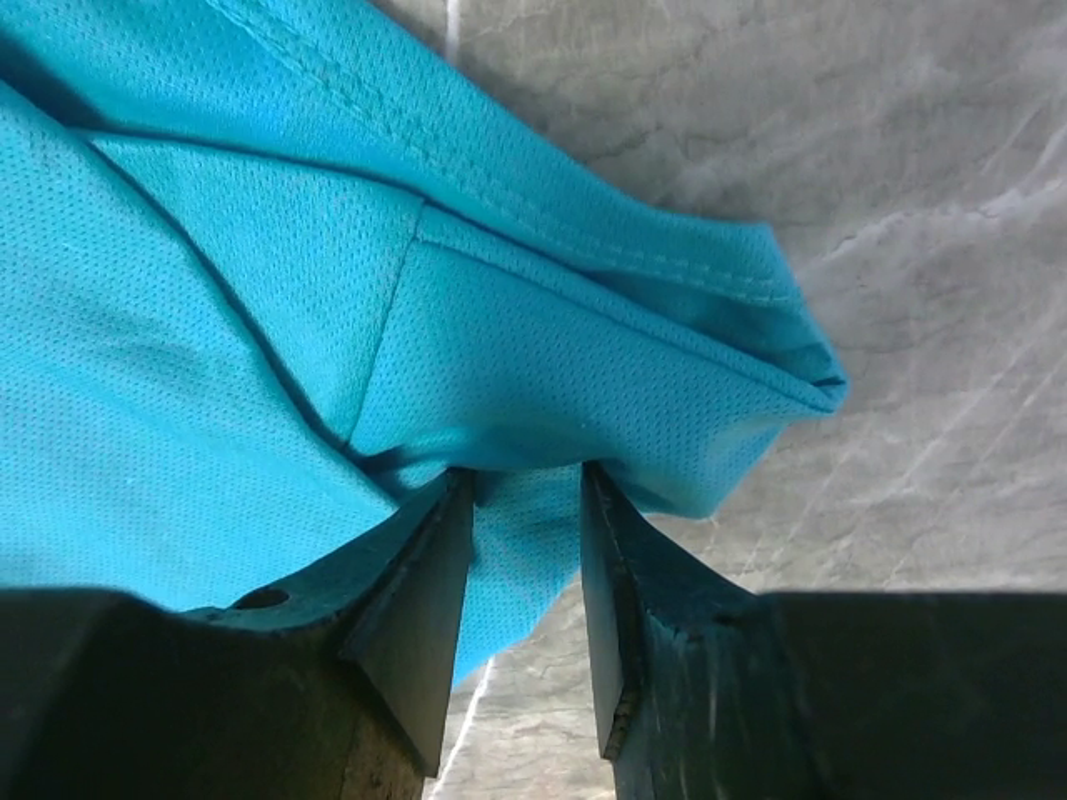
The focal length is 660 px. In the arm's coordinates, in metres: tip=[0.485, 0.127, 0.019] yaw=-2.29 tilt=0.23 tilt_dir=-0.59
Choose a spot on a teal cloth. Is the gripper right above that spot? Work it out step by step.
Teal cloth: pixel (305, 282)
Going straight down, the gripper lands at: (523, 478)
Error right in the image ≈ -0.037 m
Error up in the image ≈ 0.050 m
Image right, in the arm's axes = (cos(yaw), sin(yaw)) = (cos(-2.29), sin(-2.29)) = (-0.659, -0.752)
Image up, in the arm's axes = (-sin(yaw), cos(yaw)) = (0.752, -0.659)
Move = error right × image right + error up × image up = -0.037 × (-0.659, -0.752) + 0.050 × (0.752, -0.659) = (0.062, -0.005) m
New position = tip + move = (0.485, 0.127) + (0.062, -0.005) = (0.547, 0.122) m
Length of the move = √(0.062² + (-0.005)²) = 0.062 m
Lined up (within 0.02 m)? 0.062 ≥ 0.02, so no
